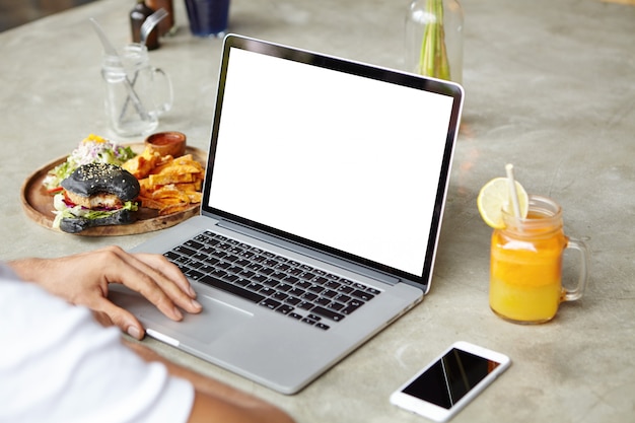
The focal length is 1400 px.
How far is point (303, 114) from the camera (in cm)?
162.5
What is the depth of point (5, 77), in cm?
238.6
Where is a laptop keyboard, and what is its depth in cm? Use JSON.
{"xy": [271, 279], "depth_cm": 155.9}
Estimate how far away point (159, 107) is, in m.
2.19
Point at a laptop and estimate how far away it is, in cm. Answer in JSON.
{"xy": [308, 211], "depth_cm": 161.8}
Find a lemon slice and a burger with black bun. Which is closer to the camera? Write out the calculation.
Lemon slice: pixel (500, 202), depth ≈ 148.7 cm
Burger with black bun: pixel (95, 198), depth ≈ 173.8 cm
Depths: 148.7 < 173.8
Closer: lemon slice
